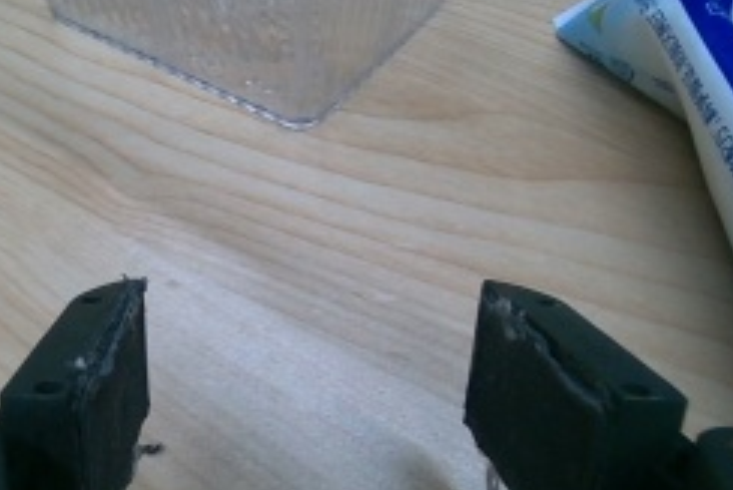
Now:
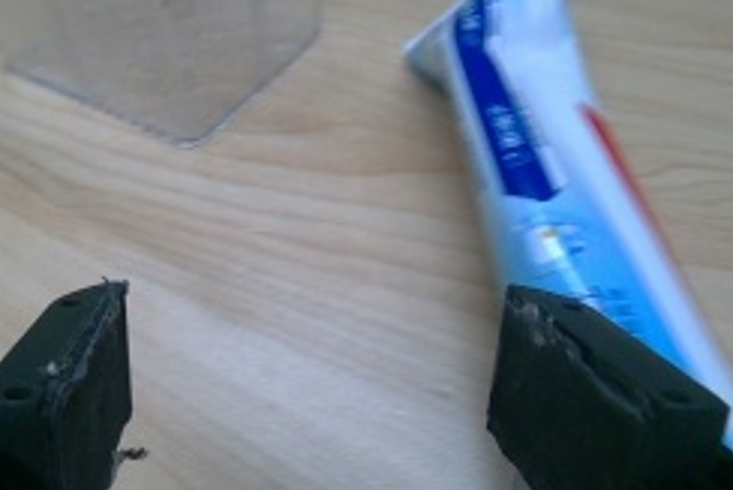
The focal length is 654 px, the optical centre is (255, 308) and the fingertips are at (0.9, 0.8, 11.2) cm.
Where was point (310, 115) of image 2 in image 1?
[449, 98]
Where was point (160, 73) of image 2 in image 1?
[257, 34]
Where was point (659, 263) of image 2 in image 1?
out of view
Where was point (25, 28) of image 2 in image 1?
out of view
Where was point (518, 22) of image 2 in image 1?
out of view
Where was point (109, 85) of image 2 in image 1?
[189, 45]
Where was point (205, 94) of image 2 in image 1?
[319, 64]
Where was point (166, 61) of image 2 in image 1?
[265, 20]
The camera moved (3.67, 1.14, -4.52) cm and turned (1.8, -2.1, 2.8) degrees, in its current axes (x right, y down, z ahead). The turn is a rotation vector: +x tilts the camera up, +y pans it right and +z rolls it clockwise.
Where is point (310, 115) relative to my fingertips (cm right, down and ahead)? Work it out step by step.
Match in image 1: (449, 98)
Lens distortion: small
Without the rotation = (449, 98) rotated by (-1.8, 2.1, -2.8) degrees = (463, 108)
Parallax in x = 463 - 310 = 153 px
Pixels from centre = 463 - 255 = 208 px
Depth = (focal length × move right - pixels from centre × move ahead) / parallax = (654 × 3.67 - 208 × (-4.52)) / 153 = (2400.18 - (-940.16)) / 153 = 3340.34 / 153 = 21.8 cm
Right of the camera = (x - centre x) × depth / focal length = (310 - 255) × 21.8 / 654 = 1.8 cm
Down from the camera = (y - centre y) × depth / focal length = (115 - 308) × 21.8 / 654 = -6.4 cm
From the fingertips = (right, down, depth) - fingertips = (1.8, -6.4, 21.8) - (0.9, 0.8, 11.2) = (0.9, -7.2, 10.6) cm
Between the fingers? no
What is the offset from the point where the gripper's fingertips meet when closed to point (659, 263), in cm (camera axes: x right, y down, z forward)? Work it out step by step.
Match in image 1: out of view, so can't triangulate
Estimated depth ≈ 13.2 cm
Right of the camera = (x - centre x) × depth / focal length = (659 - 255) × 13.2 / 654 = 8.2 cm
Down from the camera = (y - centre y) × depth / focal length = (263 - 308) × 13.2 / 654 = -0.9 cm
From the fingertips = (right, down, depth) - fingertips = (8.2, -0.9, 13.2) - (0.9, 0.8, 11.2) = (7.3, -1.7, 2.0) cm
Between the fingers? no
